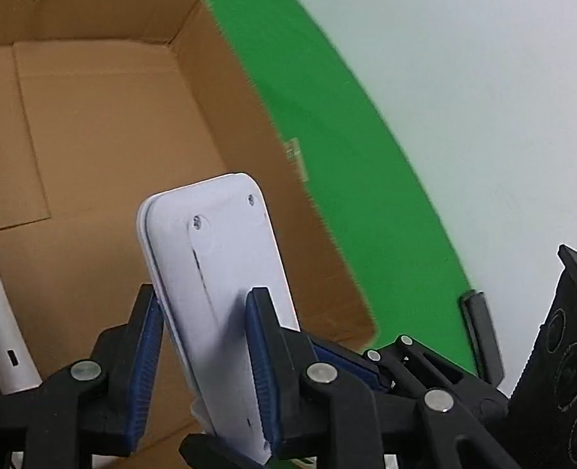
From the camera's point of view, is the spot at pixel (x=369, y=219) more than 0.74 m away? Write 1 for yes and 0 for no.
0
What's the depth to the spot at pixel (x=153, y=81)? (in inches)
12.4
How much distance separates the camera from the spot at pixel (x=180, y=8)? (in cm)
31.0
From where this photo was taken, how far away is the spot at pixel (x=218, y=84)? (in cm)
32.0
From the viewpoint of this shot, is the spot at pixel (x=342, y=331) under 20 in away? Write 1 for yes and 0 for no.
1
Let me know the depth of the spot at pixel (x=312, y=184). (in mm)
427
